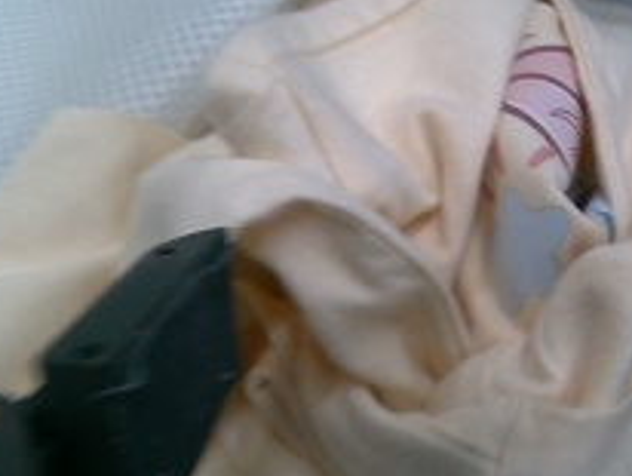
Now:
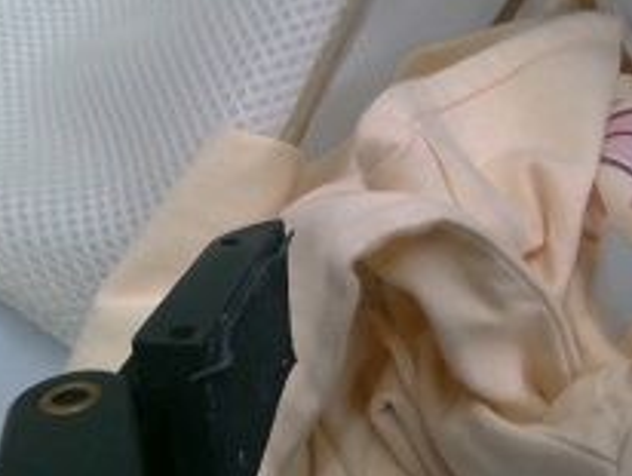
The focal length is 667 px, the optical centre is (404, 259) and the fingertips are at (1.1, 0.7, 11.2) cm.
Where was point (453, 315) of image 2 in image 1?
[321, 294]
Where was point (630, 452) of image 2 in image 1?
[512, 449]
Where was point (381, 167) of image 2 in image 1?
[235, 121]
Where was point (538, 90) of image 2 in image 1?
[437, 26]
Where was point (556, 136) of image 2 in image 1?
[454, 81]
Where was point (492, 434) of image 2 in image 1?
[367, 423]
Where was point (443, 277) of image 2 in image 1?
[309, 252]
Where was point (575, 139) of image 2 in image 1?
[474, 84]
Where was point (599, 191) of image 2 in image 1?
[498, 145]
